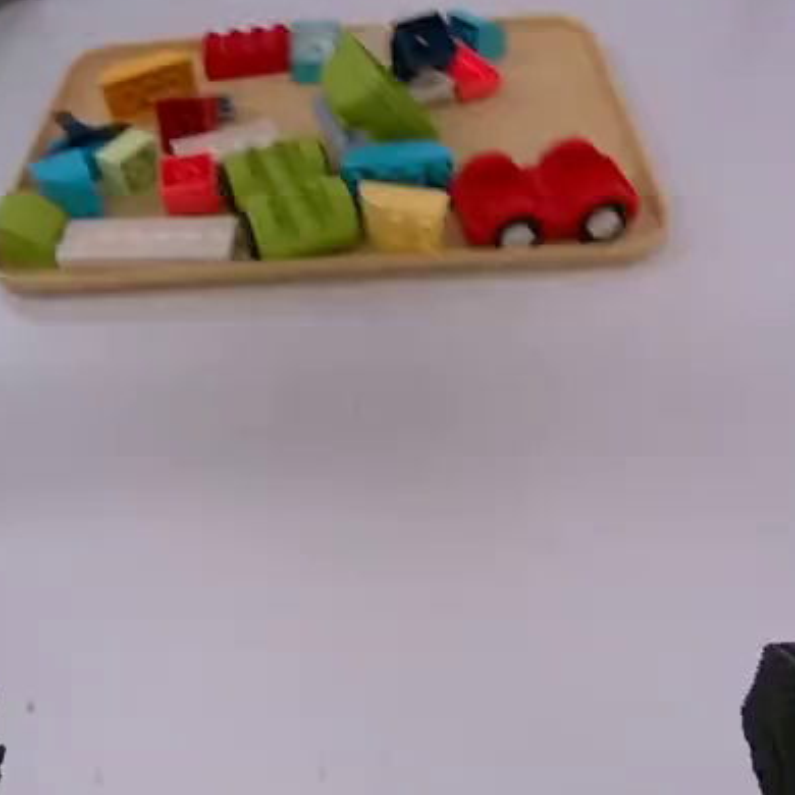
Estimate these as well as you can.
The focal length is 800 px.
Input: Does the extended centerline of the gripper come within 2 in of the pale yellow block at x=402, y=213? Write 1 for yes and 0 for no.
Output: 1
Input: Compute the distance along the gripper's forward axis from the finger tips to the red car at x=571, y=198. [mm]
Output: 352 mm
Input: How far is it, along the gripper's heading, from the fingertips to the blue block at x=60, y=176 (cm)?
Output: 39.0 cm
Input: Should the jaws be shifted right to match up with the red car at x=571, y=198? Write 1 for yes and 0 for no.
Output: 1
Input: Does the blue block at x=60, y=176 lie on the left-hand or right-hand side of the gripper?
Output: left
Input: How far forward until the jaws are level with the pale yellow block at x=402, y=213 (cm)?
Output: 34.5 cm
